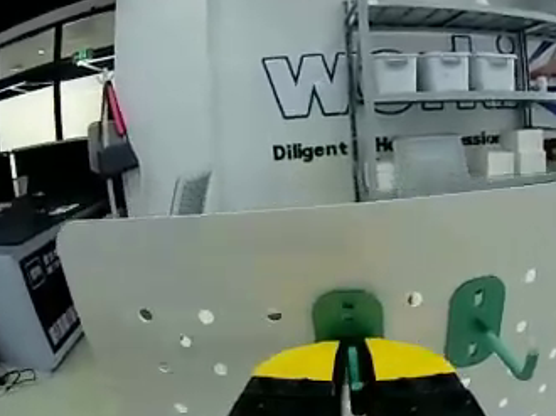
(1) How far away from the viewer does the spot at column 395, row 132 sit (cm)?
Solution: Maybe 242.8 cm.
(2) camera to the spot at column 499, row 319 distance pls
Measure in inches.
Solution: Somewhere near 4.8 in.
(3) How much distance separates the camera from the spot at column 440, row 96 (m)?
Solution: About 1.834 m.
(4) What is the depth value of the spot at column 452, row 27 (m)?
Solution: It's about 2.164 m away.
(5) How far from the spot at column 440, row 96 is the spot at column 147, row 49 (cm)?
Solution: Looks like 193.3 cm.
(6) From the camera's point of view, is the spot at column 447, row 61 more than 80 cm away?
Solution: yes
